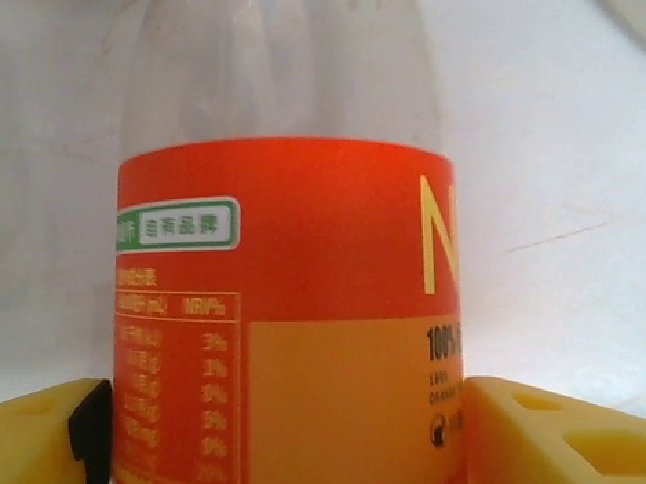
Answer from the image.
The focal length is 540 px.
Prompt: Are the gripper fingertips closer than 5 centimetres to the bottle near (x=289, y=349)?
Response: yes

